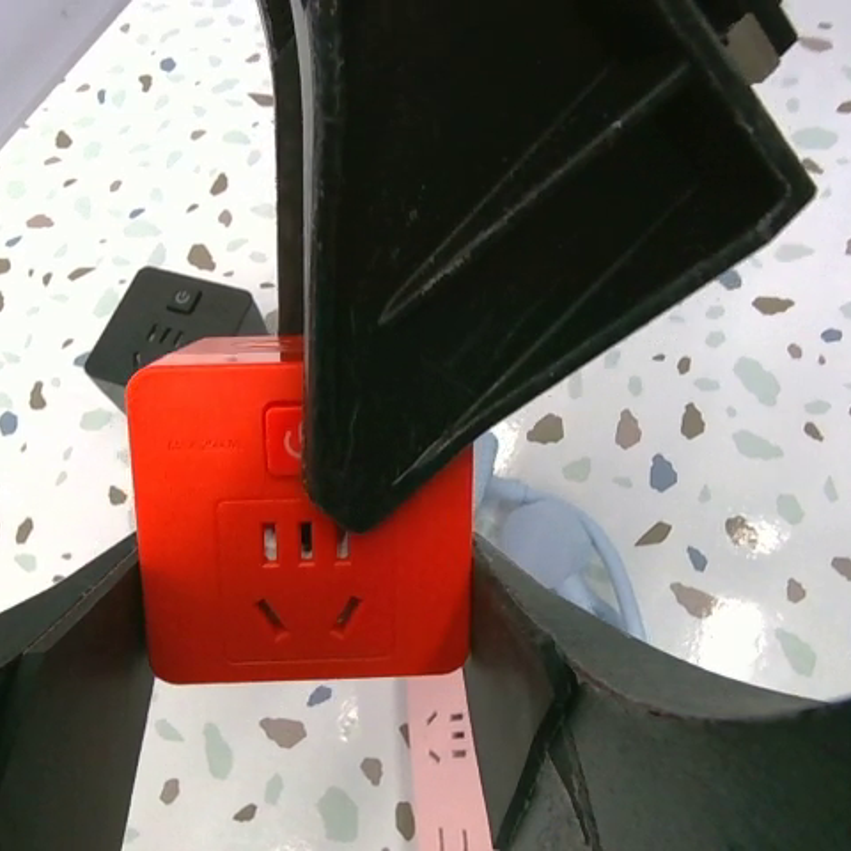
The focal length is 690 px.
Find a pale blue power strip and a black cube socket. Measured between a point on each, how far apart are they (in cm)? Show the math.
Pale blue power strip: pixel (546, 536), depth ≈ 29.9 cm
Black cube socket: pixel (165, 311), depth ≈ 30.1 cm
Offset across the image ≈ 19.2 cm
Depth offset = 30.1 - 29.9 = 0.2 cm
Total distance = √(offset across the image² + depth offset²) = √(19.2² + 0.2²) = 19.2 cm
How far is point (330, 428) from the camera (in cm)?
10.5
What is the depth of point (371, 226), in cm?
9.2
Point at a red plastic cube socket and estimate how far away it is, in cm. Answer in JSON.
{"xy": [259, 593], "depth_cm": 12.3}
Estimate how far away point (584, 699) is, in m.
0.069
